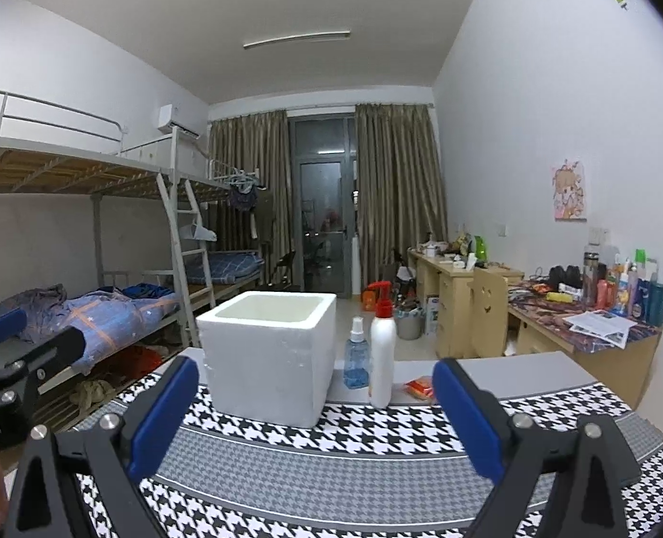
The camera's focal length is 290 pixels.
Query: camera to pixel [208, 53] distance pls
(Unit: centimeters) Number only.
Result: 246.7
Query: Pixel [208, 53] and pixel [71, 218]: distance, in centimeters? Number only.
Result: 233.8
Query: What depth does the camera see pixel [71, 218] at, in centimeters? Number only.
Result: 168.8
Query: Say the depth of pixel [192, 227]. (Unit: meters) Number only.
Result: 2.058
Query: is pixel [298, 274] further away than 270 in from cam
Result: Nope
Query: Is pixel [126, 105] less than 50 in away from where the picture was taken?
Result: Nope
